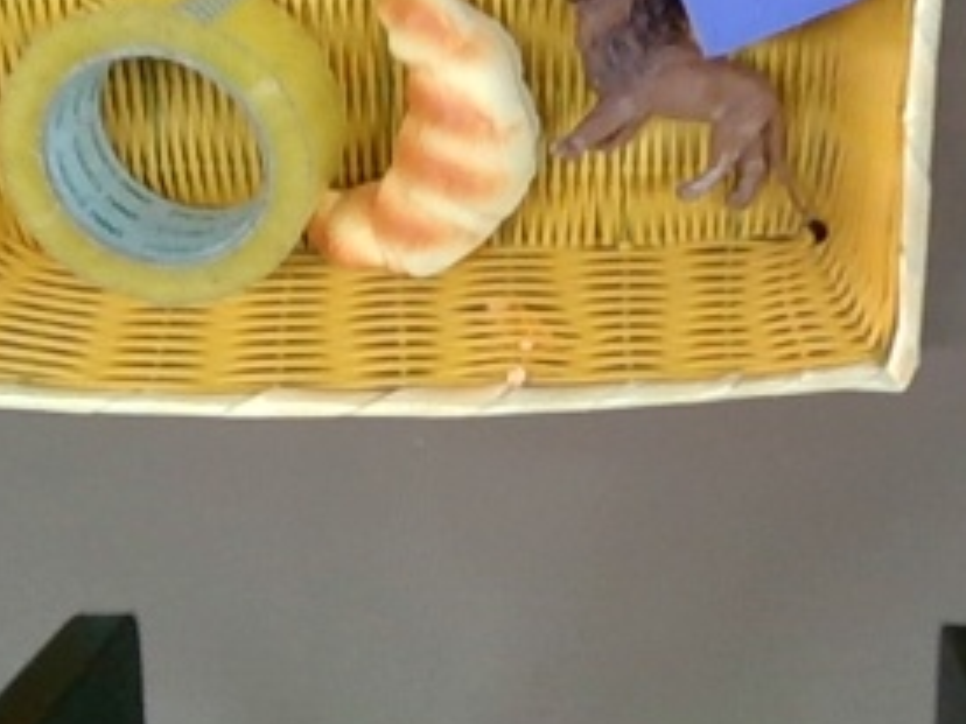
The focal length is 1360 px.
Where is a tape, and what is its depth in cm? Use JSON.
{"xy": [155, 246], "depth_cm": 49.3}
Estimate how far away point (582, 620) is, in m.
0.616
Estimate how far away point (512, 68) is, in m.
0.496
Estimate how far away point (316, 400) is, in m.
0.496
